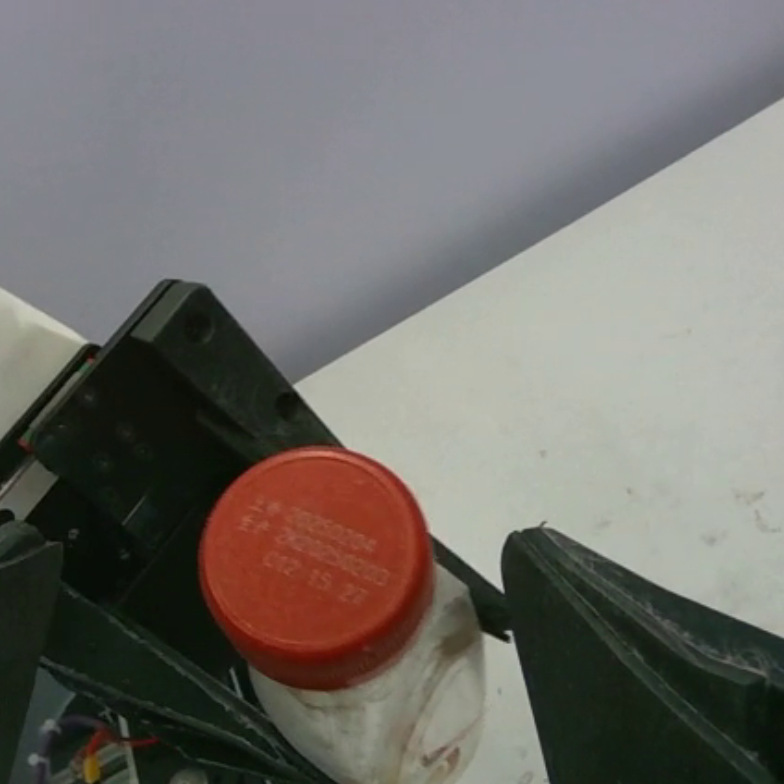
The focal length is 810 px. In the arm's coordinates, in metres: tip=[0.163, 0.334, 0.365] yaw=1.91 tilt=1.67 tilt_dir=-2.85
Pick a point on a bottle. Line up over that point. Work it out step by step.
Bottle: at (341, 609)
Spot straight below the gripper: (277, 540)
Gap right in the image ≈ 0.013 m
Gap up in the image ≈ -0.021 m
Image right, in the arm's axes = (cos(yaw), sin(yaw)) = (cos(1.91), sin(1.91)) = (-0.333, 0.943)
Image up, in the arm's axes = (-sin(yaw), cos(yaw)) = (-0.943, -0.333)
Move = gap right × image right + gap up × image up = 0.013 × (-0.333, 0.943) + (-0.021) × (-0.943, -0.333) = (0.015, 0.019) m
Goal = tip + move = (0.163, 0.334) + (0.015, 0.019) = (0.178, 0.353) m
Length of the move = √(0.015² + 0.019²) = 0.024 m
Lined up already (within 0.02 m)? 0.024 ≥ 0.02, so no
